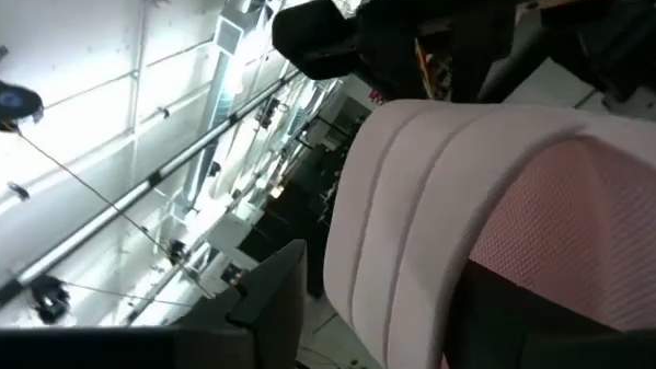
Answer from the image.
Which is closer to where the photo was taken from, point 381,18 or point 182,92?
point 381,18
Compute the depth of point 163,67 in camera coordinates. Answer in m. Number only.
3.39
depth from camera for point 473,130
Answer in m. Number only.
0.09
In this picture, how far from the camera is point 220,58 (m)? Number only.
3.87
